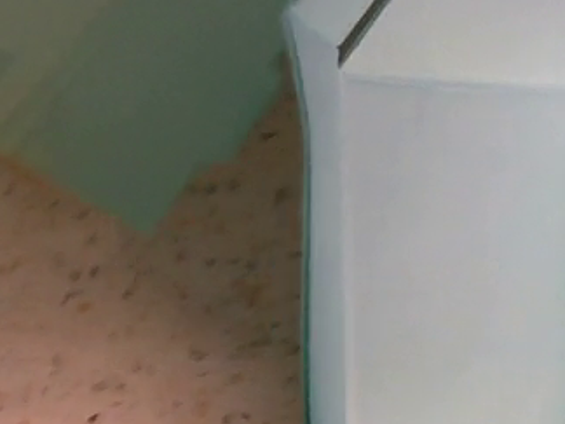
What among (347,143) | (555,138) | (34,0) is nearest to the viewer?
(34,0)

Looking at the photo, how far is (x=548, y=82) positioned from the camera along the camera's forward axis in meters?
0.179

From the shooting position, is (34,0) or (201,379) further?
(201,379)

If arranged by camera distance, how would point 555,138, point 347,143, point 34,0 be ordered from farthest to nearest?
point 555,138 → point 347,143 → point 34,0

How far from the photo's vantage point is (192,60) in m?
0.149

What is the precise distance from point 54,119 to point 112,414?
0.211 feet

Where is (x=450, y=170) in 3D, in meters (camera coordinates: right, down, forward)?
(0.042, -0.010, 0.167)

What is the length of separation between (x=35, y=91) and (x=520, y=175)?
0.120 metres

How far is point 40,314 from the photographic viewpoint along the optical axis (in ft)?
0.467

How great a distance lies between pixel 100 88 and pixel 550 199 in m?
0.121

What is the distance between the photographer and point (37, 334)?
0.142m

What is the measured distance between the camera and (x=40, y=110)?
0.448 ft

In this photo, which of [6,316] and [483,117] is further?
[483,117]

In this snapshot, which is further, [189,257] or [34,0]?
[189,257]

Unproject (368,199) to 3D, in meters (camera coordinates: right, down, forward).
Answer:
(0.020, -0.003, 0.157)

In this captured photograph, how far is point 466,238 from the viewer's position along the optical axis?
17.1 centimetres

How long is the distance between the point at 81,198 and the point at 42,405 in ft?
0.146

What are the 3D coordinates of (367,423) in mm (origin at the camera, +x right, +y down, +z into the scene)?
(20, 50, 160)

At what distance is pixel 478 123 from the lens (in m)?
0.170

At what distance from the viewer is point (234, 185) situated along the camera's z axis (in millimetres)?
157

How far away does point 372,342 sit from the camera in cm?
15.9

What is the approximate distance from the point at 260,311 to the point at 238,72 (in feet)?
0.182

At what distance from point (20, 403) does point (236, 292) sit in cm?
5.2
